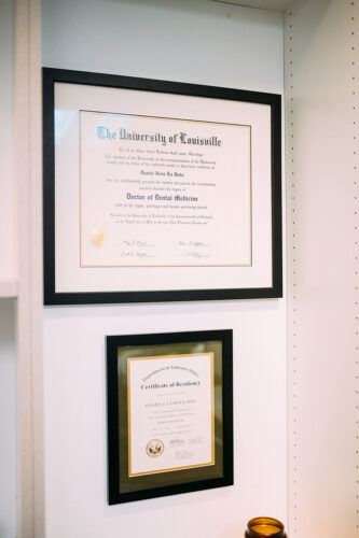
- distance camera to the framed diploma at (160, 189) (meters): 1.78
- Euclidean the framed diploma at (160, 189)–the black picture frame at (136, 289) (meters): 0.23
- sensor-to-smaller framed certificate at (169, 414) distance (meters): 1.80
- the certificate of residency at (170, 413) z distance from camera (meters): 1.80
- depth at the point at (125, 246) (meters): 1.76
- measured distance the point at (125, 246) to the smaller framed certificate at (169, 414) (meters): 0.40
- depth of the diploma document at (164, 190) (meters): 1.79
